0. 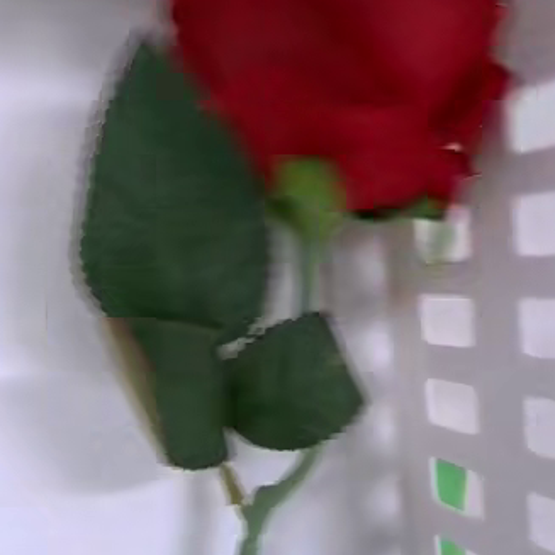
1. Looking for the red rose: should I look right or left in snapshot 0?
Right.
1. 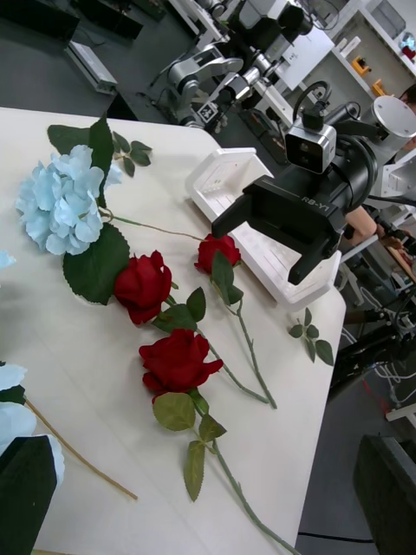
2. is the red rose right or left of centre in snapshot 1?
Left.
